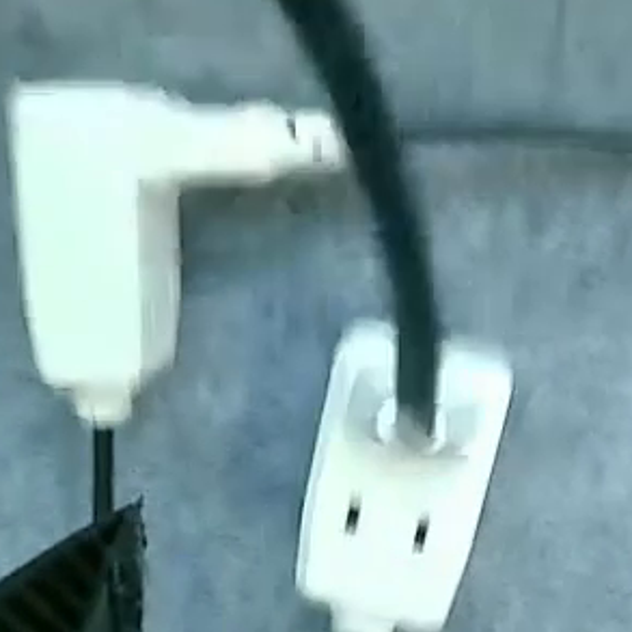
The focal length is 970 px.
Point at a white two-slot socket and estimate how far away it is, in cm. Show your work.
Location: (397, 479)
Opposite edges: (309, 471), (482, 508)
Size in pixels = sqrt((482 - 309)**2 + (508 - 471)**2) = 177 px
Real size ~ 3.0 cm
Distance = focal length * real size / size in pixels = 970 * 3.0 / 177 = 16.4 cm
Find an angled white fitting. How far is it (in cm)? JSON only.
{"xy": [95, 242], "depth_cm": 16.1}
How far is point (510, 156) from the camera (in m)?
0.169
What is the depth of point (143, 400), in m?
0.196
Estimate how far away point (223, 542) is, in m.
0.201
